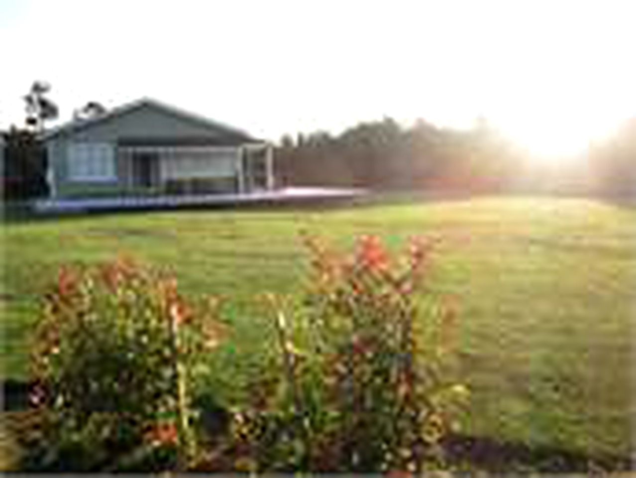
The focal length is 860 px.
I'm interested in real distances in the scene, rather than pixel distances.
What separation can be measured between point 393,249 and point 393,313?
28.9 feet

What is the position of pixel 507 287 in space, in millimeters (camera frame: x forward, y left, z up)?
(9531, -2097, -530)

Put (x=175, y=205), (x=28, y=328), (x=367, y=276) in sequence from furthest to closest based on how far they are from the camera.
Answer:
(x=175, y=205)
(x=28, y=328)
(x=367, y=276)

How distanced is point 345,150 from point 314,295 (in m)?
34.1

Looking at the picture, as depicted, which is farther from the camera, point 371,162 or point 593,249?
point 371,162

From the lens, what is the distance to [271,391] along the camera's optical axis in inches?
183

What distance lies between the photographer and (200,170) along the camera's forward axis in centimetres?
3288

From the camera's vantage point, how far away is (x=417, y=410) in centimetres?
420

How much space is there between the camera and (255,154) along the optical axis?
1416 inches

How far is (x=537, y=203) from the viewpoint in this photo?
80.9 ft

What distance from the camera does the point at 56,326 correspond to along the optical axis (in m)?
4.85

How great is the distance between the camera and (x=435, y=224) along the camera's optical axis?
18.1m

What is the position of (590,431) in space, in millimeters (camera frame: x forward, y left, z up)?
(5082, -1608, -1136)

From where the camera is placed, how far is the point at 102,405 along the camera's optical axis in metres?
4.70

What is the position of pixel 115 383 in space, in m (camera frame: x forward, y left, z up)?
(4.66, 1.09, -0.78)

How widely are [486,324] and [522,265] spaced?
3.90 metres

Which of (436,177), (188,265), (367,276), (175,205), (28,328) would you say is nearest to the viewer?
(367,276)

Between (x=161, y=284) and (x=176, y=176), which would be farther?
(x=176, y=176)

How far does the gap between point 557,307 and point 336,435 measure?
4.65 m

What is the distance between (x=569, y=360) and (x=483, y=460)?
1911mm

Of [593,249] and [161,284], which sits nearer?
[161,284]

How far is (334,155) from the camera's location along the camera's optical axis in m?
38.3

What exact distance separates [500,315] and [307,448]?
4.06 m
